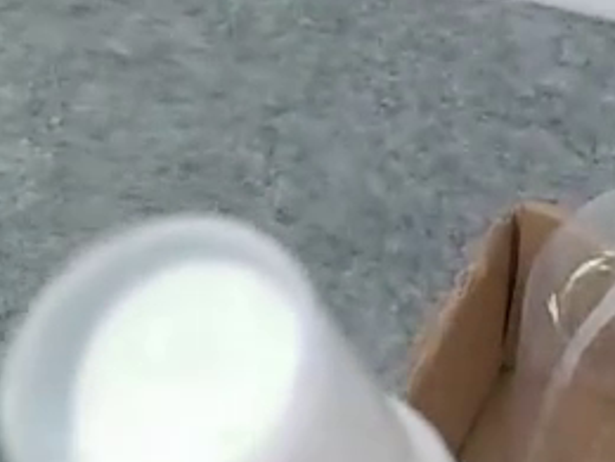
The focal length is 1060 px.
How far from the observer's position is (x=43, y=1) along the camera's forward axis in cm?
35.6

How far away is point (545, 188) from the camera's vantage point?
289 mm

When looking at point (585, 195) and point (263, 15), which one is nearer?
point (585, 195)

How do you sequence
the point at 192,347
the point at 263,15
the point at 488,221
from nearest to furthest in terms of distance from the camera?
1. the point at 192,347
2. the point at 488,221
3. the point at 263,15

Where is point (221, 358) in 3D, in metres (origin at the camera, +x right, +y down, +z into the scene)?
(-0.005, 0.008, 0.067)

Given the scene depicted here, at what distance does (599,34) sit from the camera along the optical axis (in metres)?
0.332

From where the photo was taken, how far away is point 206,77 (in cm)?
32.8

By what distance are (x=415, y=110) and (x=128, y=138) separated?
82mm

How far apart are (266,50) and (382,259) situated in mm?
91

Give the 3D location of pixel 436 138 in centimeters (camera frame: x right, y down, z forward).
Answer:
(3.7, -2.7, 30.5)

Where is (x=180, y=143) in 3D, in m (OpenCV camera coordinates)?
(-0.035, -0.025, 0.309)

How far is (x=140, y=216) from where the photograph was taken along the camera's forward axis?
0.290 m

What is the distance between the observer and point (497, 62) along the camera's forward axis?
32.5 centimetres

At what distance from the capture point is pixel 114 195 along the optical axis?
0.974ft

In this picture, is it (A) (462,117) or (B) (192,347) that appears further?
(A) (462,117)

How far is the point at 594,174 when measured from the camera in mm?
292

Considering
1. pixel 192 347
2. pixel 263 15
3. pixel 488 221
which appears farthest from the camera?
pixel 263 15

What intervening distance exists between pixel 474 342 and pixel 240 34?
0.522 ft

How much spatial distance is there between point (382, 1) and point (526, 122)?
70 mm

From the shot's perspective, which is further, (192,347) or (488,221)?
(488,221)

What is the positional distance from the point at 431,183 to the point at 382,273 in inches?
1.38

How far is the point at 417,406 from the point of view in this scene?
0.647 feet

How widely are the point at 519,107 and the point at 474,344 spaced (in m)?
0.115
